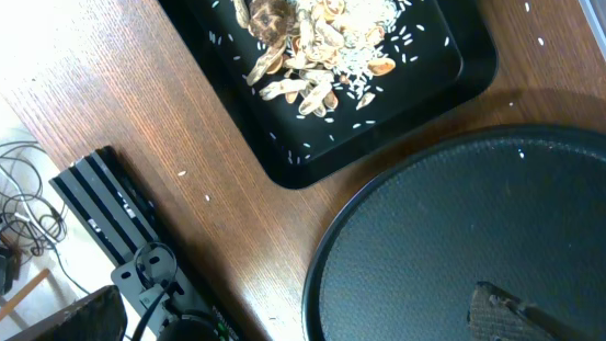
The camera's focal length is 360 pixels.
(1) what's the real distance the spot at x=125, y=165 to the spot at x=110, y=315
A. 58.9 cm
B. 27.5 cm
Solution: B.
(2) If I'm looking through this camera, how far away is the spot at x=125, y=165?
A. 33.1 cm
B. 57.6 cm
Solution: A.
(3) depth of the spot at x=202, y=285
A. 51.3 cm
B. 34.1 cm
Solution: B.
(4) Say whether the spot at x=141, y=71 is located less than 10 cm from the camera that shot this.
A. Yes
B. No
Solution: B.
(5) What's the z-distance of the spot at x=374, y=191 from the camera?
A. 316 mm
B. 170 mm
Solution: A.
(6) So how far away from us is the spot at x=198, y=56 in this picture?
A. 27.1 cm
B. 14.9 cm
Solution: A.
